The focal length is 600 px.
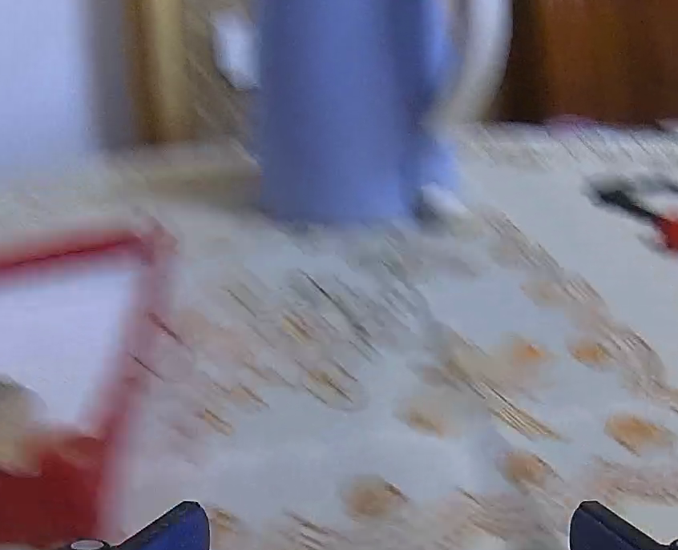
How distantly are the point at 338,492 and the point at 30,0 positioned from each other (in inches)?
37.16

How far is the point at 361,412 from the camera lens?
0.214m

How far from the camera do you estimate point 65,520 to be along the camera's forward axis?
0.153 metres

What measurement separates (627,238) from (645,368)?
0.517 feet

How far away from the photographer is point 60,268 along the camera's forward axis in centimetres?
30.9

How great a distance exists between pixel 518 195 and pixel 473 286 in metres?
0.164

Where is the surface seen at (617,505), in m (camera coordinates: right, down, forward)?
(0.086, 0.070, 0.161)

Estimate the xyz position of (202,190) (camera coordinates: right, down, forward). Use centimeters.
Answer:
(-11.6, -7.3, 49.8)

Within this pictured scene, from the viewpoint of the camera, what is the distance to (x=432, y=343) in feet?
0.830

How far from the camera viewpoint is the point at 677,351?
0.236m

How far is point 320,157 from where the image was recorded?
0.371m

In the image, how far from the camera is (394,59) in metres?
0.347

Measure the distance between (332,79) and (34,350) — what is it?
22.6 cm

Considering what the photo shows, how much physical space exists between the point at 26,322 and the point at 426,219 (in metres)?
0.254

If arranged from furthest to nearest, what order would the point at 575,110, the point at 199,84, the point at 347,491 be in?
the point at 575,110 → the point at 199,84 → the point at 347,491

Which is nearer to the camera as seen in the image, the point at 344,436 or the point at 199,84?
the point at 344,436

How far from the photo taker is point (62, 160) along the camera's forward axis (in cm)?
90.4

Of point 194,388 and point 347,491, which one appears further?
point 194,388

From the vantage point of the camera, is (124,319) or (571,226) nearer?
(124,319)

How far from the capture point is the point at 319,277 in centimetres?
32.3

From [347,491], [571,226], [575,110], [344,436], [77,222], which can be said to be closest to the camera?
[347,491]

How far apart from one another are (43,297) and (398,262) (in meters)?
0.202

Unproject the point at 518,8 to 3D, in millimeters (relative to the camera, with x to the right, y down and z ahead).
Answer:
(301, -481, 953)
